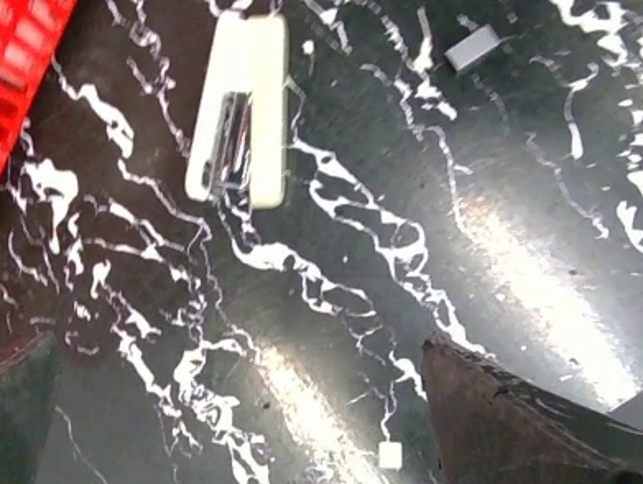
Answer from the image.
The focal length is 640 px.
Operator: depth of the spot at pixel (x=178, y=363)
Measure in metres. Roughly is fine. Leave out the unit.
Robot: 0.37
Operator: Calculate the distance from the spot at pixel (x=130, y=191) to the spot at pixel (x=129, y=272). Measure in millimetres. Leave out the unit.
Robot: 48
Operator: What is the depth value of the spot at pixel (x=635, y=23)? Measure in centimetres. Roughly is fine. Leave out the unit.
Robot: 36
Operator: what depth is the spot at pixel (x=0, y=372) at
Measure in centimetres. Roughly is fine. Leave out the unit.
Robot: 11
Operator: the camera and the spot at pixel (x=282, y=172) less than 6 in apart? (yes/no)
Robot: no
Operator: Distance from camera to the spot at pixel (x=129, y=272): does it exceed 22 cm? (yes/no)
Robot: yes
